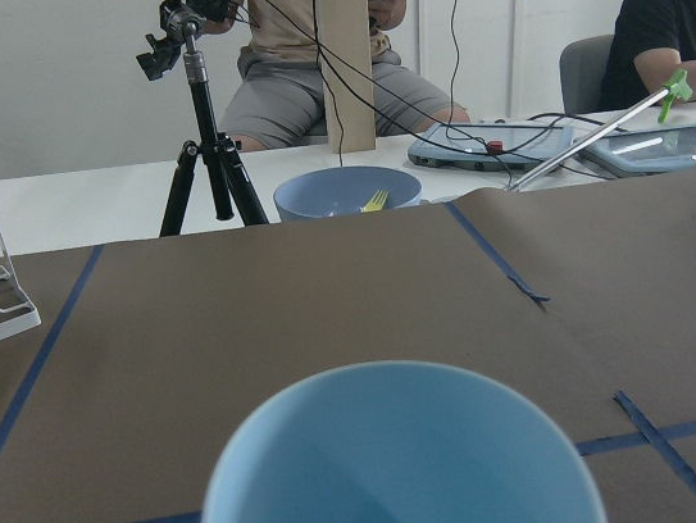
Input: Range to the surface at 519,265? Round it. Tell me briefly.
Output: Looks like 55 centimetres.
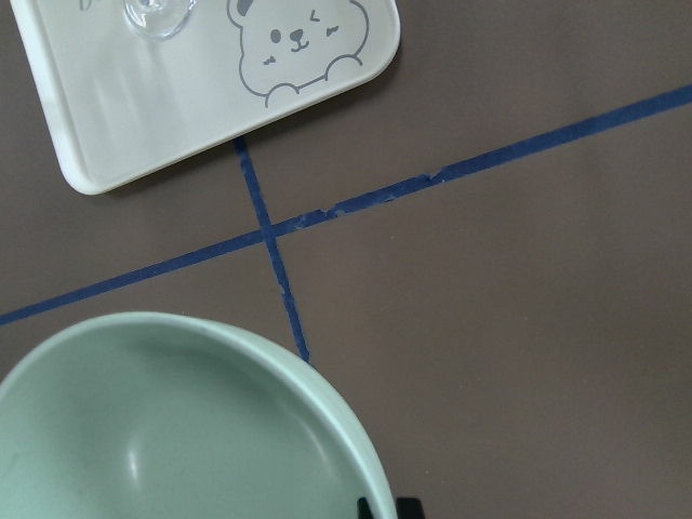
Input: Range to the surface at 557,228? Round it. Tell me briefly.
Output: Looks like 31 centimetres.
